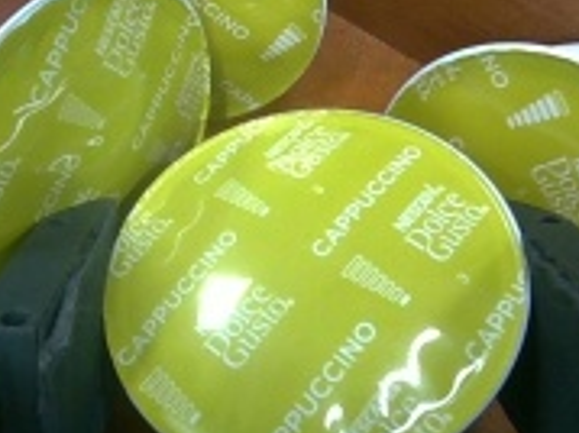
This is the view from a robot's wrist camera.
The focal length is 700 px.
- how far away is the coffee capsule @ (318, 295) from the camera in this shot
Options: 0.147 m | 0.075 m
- 0.075 m
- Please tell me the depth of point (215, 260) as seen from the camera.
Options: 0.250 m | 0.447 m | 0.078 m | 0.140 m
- 0.078 m
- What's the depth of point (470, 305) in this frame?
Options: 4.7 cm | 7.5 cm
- 7.5 cm
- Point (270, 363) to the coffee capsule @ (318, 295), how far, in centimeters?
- 0.9 cm
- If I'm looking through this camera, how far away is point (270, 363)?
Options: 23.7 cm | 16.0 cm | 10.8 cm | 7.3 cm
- 7.3 cm
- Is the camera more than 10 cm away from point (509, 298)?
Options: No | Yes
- No
